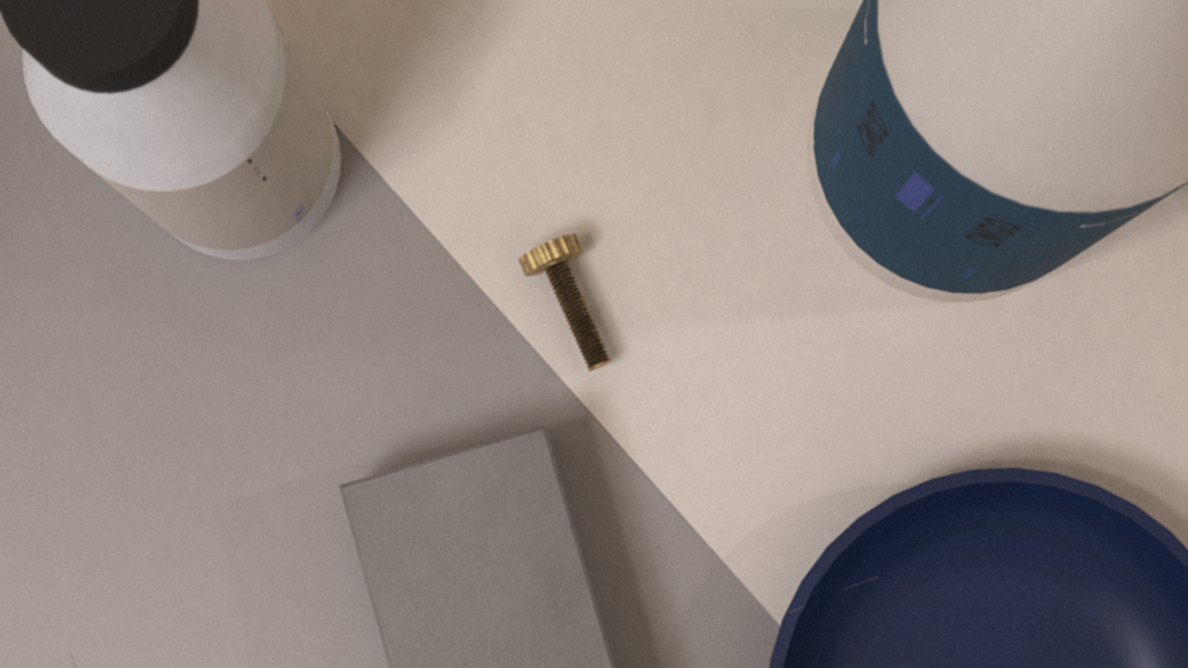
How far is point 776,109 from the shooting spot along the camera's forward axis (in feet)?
1.546

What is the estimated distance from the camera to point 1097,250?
46.8 centimetres

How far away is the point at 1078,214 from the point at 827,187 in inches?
3.98

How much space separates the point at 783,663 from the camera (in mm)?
436

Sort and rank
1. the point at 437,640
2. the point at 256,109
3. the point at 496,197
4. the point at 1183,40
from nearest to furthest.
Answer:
the point at 1183,40 < the point at 256,109 < the point at 437,640 < the point at 496,197

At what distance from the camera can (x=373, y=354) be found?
46.5cm

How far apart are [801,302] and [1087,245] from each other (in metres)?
0.082

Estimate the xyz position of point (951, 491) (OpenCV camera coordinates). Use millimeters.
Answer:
(77, 34, 441)

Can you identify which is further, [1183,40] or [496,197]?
[496,197]

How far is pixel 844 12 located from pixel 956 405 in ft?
0.311

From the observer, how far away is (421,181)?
469 millimetres

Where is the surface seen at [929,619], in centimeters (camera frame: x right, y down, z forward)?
(7.5, 6.3, 45.4)

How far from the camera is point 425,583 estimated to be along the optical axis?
1.415 feet

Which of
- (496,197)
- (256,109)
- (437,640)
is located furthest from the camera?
(496,197)

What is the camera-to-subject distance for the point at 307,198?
1.456 ft

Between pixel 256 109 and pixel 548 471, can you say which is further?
pixel 548 471

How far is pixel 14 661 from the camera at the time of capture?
0.457 metres

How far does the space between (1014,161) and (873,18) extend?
0.145 ft

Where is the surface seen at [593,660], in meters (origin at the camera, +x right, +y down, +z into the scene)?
(0.000, 0.069, 0.429)

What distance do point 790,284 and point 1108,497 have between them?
3.35 inches

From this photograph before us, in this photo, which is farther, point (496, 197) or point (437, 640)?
point (496, 197)

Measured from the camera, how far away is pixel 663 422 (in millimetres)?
463

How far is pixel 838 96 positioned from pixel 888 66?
5.9cm
